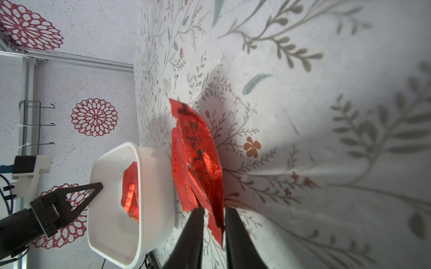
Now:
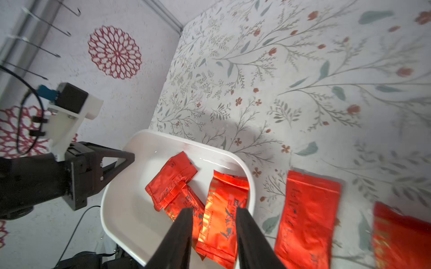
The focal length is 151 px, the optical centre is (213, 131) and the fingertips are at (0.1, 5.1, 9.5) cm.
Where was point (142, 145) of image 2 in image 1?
[105, 172]
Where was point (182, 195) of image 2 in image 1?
[134, 193]
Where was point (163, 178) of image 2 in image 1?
[125, 190]
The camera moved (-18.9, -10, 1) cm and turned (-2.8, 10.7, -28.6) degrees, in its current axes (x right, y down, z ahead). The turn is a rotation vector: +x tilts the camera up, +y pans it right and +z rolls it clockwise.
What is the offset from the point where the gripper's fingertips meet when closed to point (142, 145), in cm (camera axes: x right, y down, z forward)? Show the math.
In image 1: (105, 172)
Lens distortion: small
With the camera's turn undone = (105, 172) rotated by (2.8, -10.7, 28.6) degrees = (50, 97)
Parallax in x = 50 - 142 = -92 px
Pixels from centre = 50 - 213 = -163 px
Depth = (focal length · move right - pixels from centre · move ahead) / parallax = (151 · (-18.9) - (-163) · 1) / (-92) = (-2853.9 - (-163)) / (-92) = -2690.9 / (-92) = 29.2 cm
Right of the camera ≈ -13.7 cm
Down from the camera ≈ 2.5 cm
Offset = (right, down, depth) - fingertips = (-13.7, 2.5, 29.2) - (0.1, 5.1, 9.5) = (-13.8, -2.6, 19.7) cm
Between the fingers? no
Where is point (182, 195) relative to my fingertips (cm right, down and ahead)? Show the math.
In image 1: (134, 193)
Lens distortion: small
With the camera's turn undone = (134, 193) rotated by (2.8, -10.7, 28.6) degrees = (74, 135)
Parallax in x = 74 - 182 = -108 px
Pixels from centre = 74 - 213 = -139 px
Depth = (focal length · move right - pixels from centre · move ahead) / parallax = (151 · (-18.9) - (-139) · 1) / (-108) = (-2853.9 - (-139)) / (-108) = -2714.9 / (-108) = 25.1 cm
Right of the camera ≈ -5.1 cm
Down from the camera ≈ 9.8 cm
Offset = (right, down, depth) - fingertips = (-5.1, 9.8, 25.1) - (0.1, 5.1, 9.5) = (-5.2, 4.7, 15.6) cm
Between the fingers? no
